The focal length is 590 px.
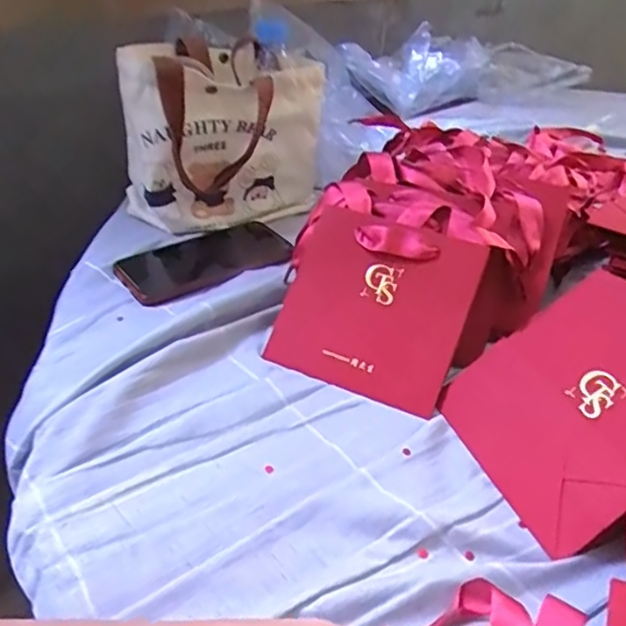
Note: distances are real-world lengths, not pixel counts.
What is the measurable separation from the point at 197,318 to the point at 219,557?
195 mm

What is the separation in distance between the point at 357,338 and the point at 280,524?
159 millimetres

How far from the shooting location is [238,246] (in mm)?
648

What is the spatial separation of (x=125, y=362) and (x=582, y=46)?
123.8 centimetres

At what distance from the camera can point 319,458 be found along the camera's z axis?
1.270 feet

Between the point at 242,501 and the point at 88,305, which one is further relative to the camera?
the point at 88,305

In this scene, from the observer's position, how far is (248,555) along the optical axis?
1.083ft

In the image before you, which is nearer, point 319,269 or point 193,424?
point 193,424

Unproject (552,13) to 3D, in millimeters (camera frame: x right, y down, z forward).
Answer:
(488, -609, 1196)

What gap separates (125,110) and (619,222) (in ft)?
1.573

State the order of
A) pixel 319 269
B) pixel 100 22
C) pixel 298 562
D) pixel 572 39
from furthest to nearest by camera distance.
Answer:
pixel 572 39 → pixel 100 22 → pixel 319 269 → pixel 298 562

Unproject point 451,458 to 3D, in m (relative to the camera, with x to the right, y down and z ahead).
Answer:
(0.092, 0.097, 0.392)

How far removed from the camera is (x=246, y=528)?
344 millimetres

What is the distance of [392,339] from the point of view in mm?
450

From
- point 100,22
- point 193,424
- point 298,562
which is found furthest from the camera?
point 100,22

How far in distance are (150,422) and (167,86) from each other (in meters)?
0.304

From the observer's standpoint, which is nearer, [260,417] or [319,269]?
[260,417]

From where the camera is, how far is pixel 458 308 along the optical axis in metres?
0.440

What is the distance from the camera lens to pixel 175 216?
619 millimetres

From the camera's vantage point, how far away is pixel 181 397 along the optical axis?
421 millimetres

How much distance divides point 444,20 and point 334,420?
2.847 feet

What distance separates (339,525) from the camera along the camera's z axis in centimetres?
34.6

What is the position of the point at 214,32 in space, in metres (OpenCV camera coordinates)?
(-0.137, -0.390, 0.816)
